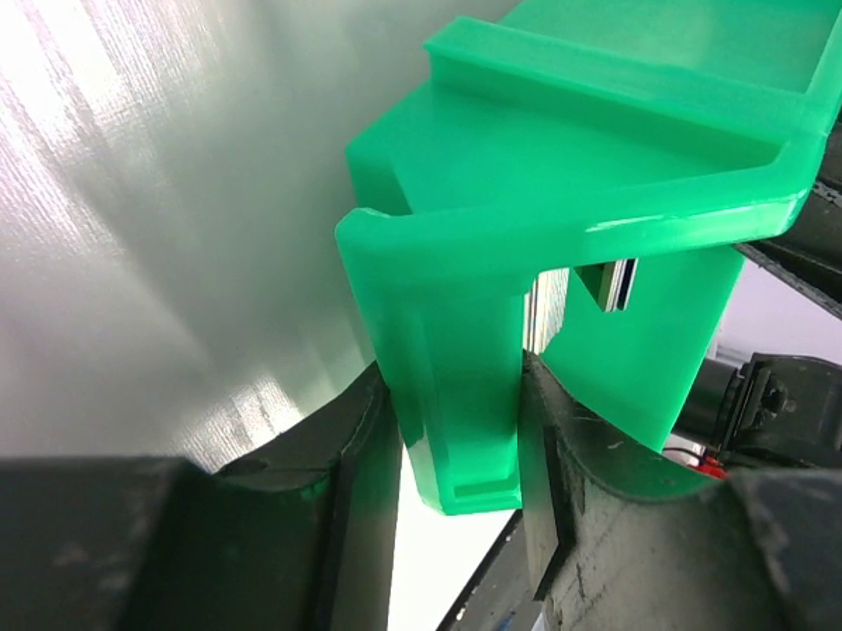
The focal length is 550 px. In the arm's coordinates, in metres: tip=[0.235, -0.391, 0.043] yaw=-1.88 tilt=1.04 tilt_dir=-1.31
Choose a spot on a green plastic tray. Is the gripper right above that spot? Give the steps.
Green plastic tray: pixel (644, 111)
Spot straight below the gripper: (377, 336)
Gap right in the picture: about -0.006 m (measured in the arm's xy plane; from this camera angle, the point appears right of the landing spot)
Gap up in the picture: about 0.067 m
Picture right, in the arm's axes = (cos(yaw), sin(yaw)) = (cos(-1.88), sin(-1.88)) = (-0.304, -0.953)
Picture up, in the arm's axes = (-sin(yaw), cos(yaw)) = (0.953, -0.304)
Move = gap right * picture right + gap up * picture up = -0.006 * (-0.304, -0.953) + 0.067 * (0.953, -0.304) = (0.066, -0.015) m
New position = tip + move = (0.235, -0.391) + (0.066, -0.015) = (0.301, -0.406) m
Distance to move = sqrt(0.066^2 + (-0.015)^2) = 0.068 m
Lined up (within 0.02 m)? 0.068 >= 0.02, so no
